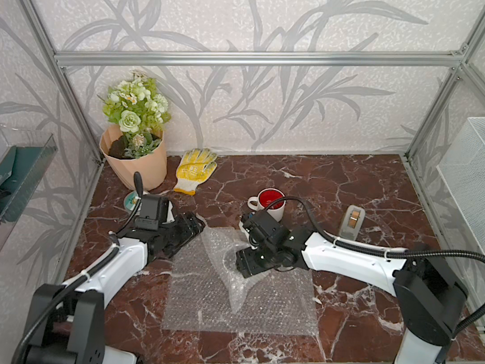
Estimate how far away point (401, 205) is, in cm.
109.2
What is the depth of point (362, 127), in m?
1.189
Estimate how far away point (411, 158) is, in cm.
125.3
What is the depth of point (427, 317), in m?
0.459
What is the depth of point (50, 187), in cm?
98.2
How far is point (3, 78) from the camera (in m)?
0.790
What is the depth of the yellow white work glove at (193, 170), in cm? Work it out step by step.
Actual size ≈ 12.5 cm
Endpoints: (177, 165), (209, 176)
Size in pixels = √((209 - 177)² + (176 - 165)²) = 34 px
Focal length ≈ 330 px
Depth = focal length × actual size / size in pixels = 330 × 12.5 / 34 = 121.3 cm
